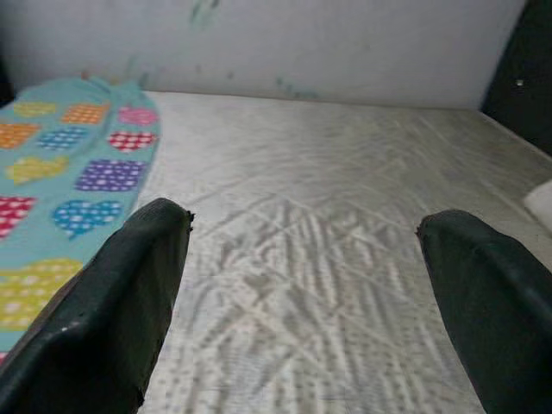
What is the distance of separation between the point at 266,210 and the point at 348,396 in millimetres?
401

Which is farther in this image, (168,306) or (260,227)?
(260,227)

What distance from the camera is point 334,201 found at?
31.58 inches

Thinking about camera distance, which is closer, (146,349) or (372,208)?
(146,349)

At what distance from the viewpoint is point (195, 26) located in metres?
1.209

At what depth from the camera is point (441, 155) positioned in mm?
1063

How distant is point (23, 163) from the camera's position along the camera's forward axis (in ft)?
2.620

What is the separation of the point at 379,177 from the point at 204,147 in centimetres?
47.4

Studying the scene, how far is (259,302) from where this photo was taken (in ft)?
1.806

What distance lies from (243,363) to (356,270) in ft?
0.864

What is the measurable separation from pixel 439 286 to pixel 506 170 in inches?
44.73

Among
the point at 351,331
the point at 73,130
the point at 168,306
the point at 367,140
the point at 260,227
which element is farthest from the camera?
the point at 367,140

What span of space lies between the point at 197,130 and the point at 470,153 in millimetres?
849

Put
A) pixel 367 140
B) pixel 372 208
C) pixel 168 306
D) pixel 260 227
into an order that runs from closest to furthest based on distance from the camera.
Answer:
pixel 168 306
pixel 260 227
pixel 372 208
pixel 367 140

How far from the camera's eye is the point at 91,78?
1.270 metres

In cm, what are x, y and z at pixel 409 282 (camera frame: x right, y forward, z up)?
(23.2, 61.3, -14.1)

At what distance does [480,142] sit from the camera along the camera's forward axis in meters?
1.172

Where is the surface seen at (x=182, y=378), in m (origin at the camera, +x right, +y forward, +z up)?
(-0.119, 0.444, -0.223)

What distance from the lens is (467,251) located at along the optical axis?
0.080 meters

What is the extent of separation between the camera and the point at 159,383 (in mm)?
435

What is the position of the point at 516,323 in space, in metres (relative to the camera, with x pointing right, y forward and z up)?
(0.044, 0.064, -0.022)

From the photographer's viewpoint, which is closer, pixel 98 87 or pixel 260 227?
pixel 260 227

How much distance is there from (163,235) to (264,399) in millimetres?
423
